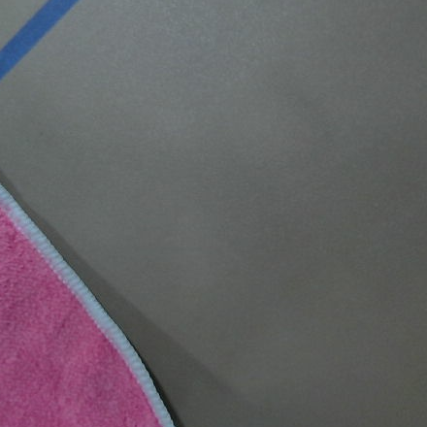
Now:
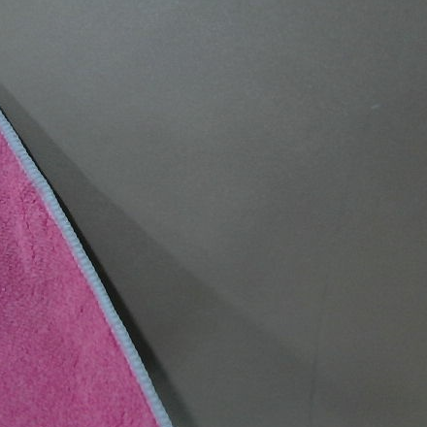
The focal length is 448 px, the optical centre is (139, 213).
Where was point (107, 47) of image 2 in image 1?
[180, 106]
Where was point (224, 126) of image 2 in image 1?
[322, 203]
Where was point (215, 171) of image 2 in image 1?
[311, 255]
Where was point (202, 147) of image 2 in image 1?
[294, 225]
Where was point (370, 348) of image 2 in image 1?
out of view
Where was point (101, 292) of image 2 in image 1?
moved
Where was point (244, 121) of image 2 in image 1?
[345, 199]
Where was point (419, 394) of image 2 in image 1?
out of view
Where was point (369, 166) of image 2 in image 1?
out of view
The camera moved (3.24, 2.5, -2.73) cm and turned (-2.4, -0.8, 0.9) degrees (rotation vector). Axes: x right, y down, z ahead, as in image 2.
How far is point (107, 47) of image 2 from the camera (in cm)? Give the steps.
Same point in image 1: (180, 106)
Lens distortion: small
With the camera's turn undone = (180, 106) rotated by (2.4, 0.8, -0.9) degrees = (185, 85)
Shift in x = 185 - 107 = 78 px
Pixels from centre = 185 - 139 = 46 px
Depth = (focal length * move right - pixels from centre * move ahead) / shift = (448 * 3.24 - 46 * (-2.73)) / 78 = (1451.52 - (-125.58)) / 78 = 1577.1 / 78 = 20.2 cm
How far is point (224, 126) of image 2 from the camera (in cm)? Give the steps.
Same point in image 1: (322, 203)
Lens distortion: small
With the camera's turn undone = (322, 203) rotated by (2.4, 0.8, -0.9) degrees = (329, 181)
Shift in x = 329 - 224 = 105 px
Pixels from centre = 329 - 139 = 190 px
Depth = (focal length * move right - pixels from centre * move ahead) / shift = (448 * 3.24 - 190 * (-2.73)) / 105 = (1451.52 - (-518.7)) / 105 = 1970.22 / 105 = 18.8 cm
